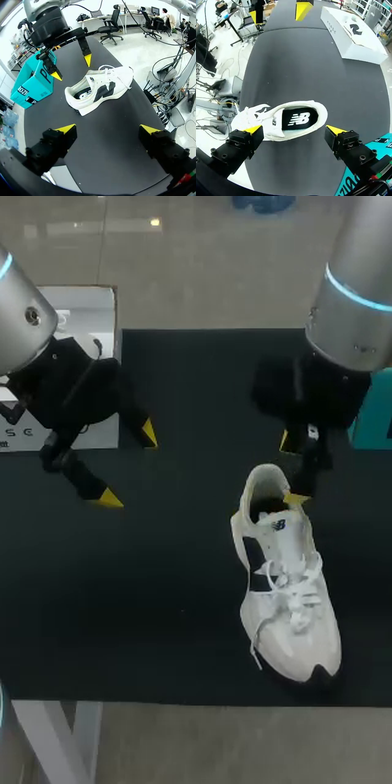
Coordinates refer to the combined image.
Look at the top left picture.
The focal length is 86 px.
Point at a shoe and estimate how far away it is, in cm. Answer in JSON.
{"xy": [96, 89], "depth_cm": 27.1}
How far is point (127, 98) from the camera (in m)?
0.336
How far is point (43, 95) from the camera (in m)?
0.382
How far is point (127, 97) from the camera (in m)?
0.340
